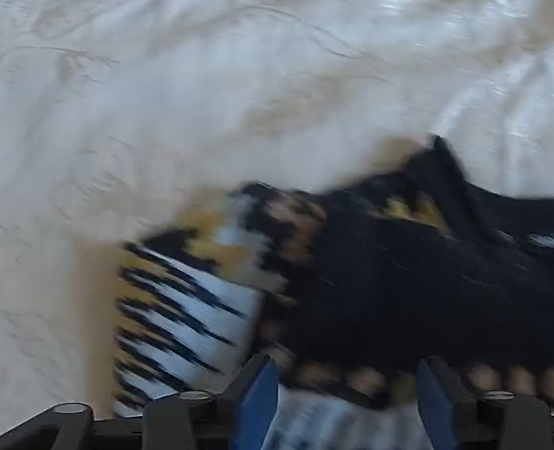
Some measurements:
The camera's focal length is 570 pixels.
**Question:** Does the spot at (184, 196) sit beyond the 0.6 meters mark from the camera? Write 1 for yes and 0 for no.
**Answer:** 0

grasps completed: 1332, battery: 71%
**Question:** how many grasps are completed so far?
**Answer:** 1332 grasps are completed.

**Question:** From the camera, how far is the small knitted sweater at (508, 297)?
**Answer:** Approximately 0.225 meters

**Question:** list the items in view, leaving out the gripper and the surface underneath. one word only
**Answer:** Garment

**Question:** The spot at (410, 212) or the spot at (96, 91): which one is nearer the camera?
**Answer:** The spot at (410, 212)

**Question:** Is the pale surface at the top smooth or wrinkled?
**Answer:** It's wrinkled, with visible creases.

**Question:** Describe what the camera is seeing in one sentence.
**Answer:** A dark patterned knit-looking garment with yellow, brown and light blue-white areas lies on a pale, wrinkled fabric surface, with gripper fingers at the bottom edge.

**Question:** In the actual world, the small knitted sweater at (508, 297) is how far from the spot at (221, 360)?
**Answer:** Approximately 0.122 meters

